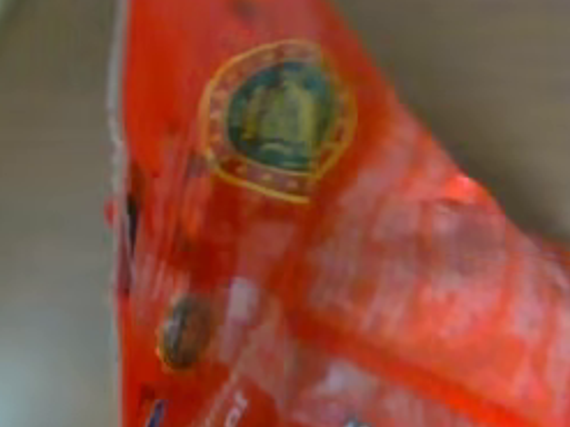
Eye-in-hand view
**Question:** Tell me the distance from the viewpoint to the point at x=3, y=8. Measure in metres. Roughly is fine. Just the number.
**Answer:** 0.28

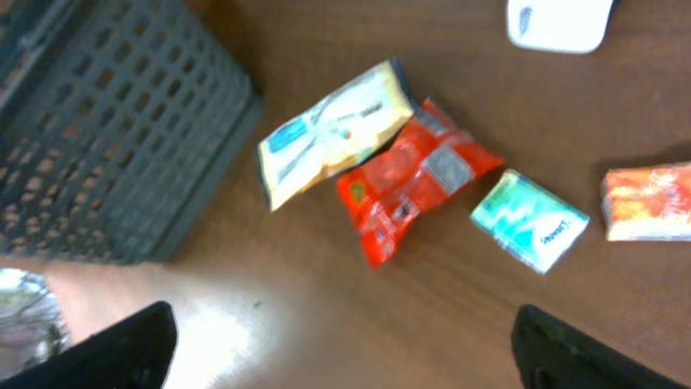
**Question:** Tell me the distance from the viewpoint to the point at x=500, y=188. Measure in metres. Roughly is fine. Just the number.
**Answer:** 0.31

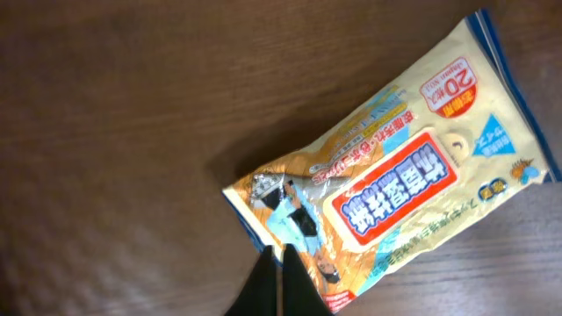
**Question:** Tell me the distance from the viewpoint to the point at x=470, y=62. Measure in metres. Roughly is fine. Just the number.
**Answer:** 0.19

